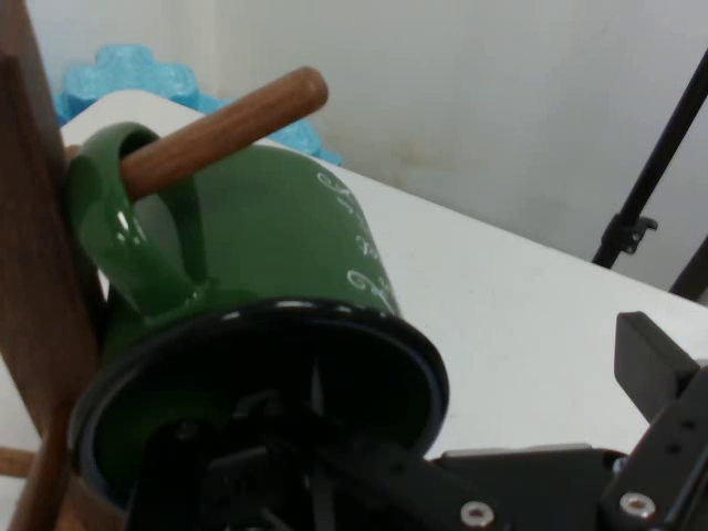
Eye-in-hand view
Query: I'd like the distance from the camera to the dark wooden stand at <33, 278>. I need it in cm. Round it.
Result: 15 cm
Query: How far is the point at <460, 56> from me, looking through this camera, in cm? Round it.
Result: 89 cm
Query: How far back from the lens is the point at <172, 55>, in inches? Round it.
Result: 36 in
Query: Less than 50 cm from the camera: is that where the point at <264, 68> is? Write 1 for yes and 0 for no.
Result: 0
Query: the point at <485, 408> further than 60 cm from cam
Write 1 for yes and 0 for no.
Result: 0
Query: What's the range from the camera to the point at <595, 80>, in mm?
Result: 854 mm
